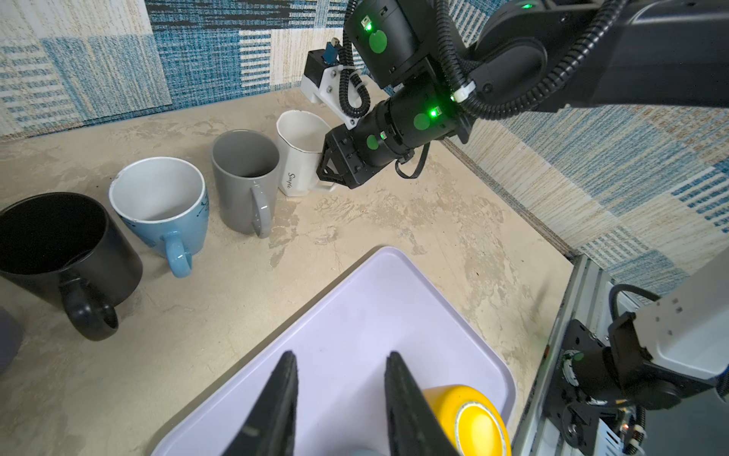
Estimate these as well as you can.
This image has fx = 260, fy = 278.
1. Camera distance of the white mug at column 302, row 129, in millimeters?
I'd estimate 399mm.
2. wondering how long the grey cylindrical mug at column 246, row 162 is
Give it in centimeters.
12.9cm end to end.
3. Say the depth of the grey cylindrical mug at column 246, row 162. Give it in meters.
Its depth is about 0.354m.
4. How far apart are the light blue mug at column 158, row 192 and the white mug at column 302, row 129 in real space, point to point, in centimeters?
Best guess: 20.7cm.
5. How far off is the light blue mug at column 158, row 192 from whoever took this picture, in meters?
That's 0.300m.
